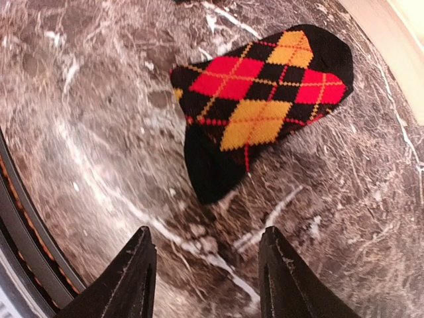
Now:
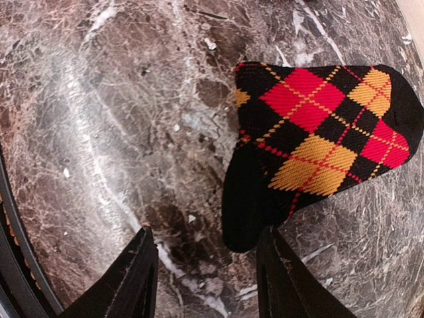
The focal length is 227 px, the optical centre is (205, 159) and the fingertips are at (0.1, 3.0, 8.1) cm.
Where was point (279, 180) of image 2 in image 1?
[227, 143]
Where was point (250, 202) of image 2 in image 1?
[209, 164]
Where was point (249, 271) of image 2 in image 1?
[234, 224]
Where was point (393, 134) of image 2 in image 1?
[323, 75]
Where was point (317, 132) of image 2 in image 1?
[246, 97]
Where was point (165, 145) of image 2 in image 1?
[138, 145]
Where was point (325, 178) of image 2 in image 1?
[265, 129]
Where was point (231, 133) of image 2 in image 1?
[182, 121]
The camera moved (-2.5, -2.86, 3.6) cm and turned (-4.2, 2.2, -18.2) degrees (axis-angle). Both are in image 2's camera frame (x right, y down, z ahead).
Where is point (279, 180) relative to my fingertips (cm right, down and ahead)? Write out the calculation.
Match in image 1: (227, 143)
Lens distortion: small
With the camera's turn undone = (227, 143) rotated by (4.2, -2.2, 18.2) degrees = (225, 133)
Parallax in x = 225 − 279 = -54 px
Pixels from centre = 225 − 205 = 20 px
Depth = (focal length × move right − pixels from centre × move ahead) ÷ parallax = (227 × (-2.5) − 20 × 3.6) ÷ (-54) = (-567.5 − 72) ÷ (-54) = -639.5 ÷ (-54) = 11.8 cm
Right of the camera = (x − centre x) × depth ÷ focal length = (279 − 205) × 11.8 ÷ 227 = 3.8 cm
Down from the camera = (y − centre y) × depth ÷ focal length = (180 − 159) × 11.8 ÷ 227 = 1.1 cm
From the fingertips = (right, down, depth) − fingertips = (3.8, 1.1, 11.8) − (0.1, 3.0, 8.1) = (3.7, -1.9, 3.7) cm
If I closed now, would that point be between the fingertips? no
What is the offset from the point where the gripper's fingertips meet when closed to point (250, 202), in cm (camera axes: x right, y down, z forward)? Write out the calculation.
Match in image 1: (209, 164)
Lens distortion: small
With the camera's turn undone = (209, 164) rotated by (4.2, -2.2, 18.2) degrees = (201, 147)
Parallax in y = 147 − 202 = -55 px
Pixels from centre = 147 − 159 = -12 px
Depth = (focal length × move down − pixels from centre × move ahead) ÷ parallax = (227 × (-2.86) − (-12) × 3.6) ÷ (-55) = (-649.22 − (-43.2)) ÷ (-55) = -606.02 ÷ (-55) = 11.0 cm
Right of the camera = (x − centre x) × depth ÷ focal length = (250 − 205) × 11.0 ÷ 227 = 2.2 cm
Down from the camera = (y − centre y) × depth ÷ focal length = (202 − 159) × 11.0 ÷ 227 = 2.1 cm
From the fingertips = (right, down, depth) − fingertips = (2.2, 2.1, 11.0) − (0.1, 3.0, 8.1) = (2.1, -0.9, 2.9) cm
If I closed now, would that point be between the fingertips? no
